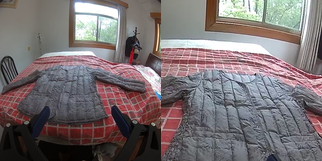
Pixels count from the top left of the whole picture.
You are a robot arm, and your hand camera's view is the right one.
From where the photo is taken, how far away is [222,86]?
0.645 meters

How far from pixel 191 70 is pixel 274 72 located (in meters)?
0.451

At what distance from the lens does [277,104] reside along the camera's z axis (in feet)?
1.858

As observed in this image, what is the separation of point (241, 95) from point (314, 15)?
7.438 feet

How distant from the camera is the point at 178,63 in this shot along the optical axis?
33.58 inches

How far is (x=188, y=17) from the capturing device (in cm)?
203.0

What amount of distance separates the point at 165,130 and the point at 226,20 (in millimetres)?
2125

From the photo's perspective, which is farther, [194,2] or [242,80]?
[194,2]

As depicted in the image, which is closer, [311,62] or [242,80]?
[242,80]

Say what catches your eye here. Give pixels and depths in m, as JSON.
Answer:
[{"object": "grey quilted jacket", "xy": [240, 128], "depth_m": 0.415}]

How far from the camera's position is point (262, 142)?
1.230ft

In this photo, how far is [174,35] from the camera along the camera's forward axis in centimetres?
206.9

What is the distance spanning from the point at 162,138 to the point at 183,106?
0.142 metres

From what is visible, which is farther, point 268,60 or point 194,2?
point 194,2

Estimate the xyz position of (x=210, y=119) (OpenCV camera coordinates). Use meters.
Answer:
(-0.082, 0.105, 0.424)

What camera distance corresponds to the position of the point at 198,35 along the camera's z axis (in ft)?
7.119

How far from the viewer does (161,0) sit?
71.55 inches

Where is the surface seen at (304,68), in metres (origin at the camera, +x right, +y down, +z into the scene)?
(1.034, -0.224, 2.537)
